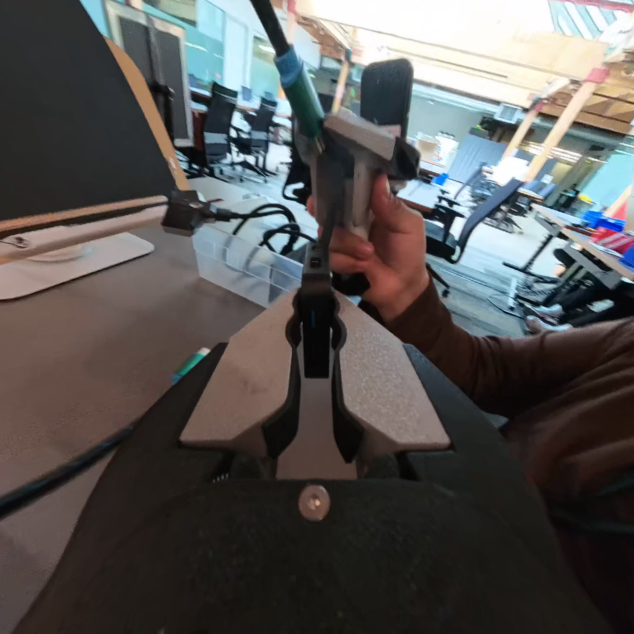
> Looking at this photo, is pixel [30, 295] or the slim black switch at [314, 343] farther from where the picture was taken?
pixel [30, 295]
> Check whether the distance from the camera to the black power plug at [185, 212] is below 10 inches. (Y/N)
N
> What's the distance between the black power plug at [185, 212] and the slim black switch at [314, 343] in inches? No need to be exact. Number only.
12
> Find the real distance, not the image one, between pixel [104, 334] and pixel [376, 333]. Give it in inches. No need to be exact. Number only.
14
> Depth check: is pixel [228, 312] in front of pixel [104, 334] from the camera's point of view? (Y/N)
N
